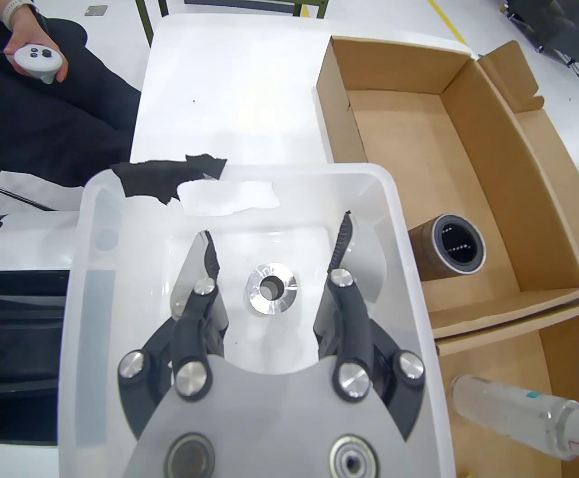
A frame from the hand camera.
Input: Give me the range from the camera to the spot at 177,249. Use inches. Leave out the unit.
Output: 8.3
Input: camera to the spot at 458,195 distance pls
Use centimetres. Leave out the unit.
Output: 26.6
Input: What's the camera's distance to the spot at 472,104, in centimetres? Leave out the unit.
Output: 27.5
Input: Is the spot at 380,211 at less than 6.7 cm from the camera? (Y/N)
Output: N
